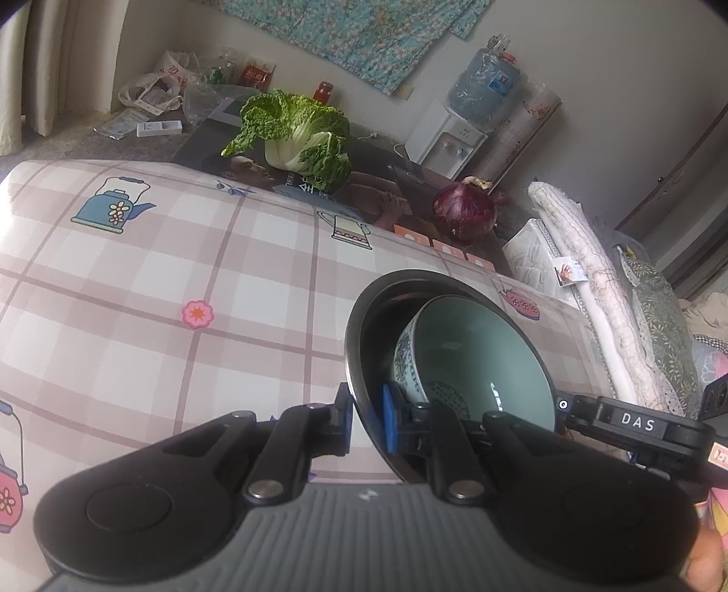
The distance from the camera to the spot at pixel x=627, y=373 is 0.405 metres.
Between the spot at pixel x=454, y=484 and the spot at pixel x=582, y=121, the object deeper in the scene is the spot at pixel x=582, y=121.
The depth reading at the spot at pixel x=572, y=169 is 1.789 metres.
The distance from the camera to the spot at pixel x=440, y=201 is 0.480 metres.
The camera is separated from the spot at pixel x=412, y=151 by 1.723 metres.
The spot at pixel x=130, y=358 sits 0.159 metres from the camera.
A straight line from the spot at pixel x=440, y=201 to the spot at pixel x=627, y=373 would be 0.400 metres long.
